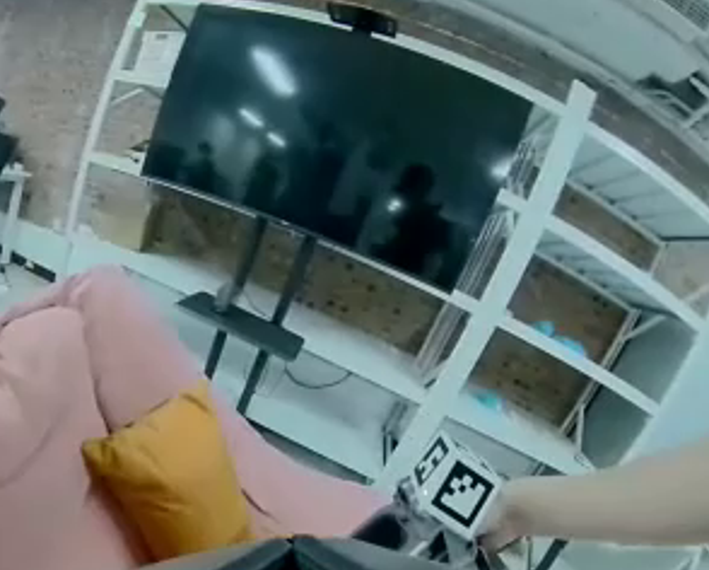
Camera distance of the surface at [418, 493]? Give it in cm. The surface at [418, 493] lies at roughly 32 cm from the camera.
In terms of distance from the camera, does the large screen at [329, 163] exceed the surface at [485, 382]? No.
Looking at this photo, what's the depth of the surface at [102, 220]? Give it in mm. Measured from the camera, the surface at [102, 220] is 1590 mm away.
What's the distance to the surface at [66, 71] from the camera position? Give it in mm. Seen from the camera, the surface at [66, 71] lies at a depth of 2158 mm.
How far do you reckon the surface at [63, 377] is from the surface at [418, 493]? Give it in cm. The vector from the surface at [63, 377] to the surface at [418, 493] has a length of 38 cm.
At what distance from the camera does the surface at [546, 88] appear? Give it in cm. The depth of the surface at [546, 88] is 199 cm.
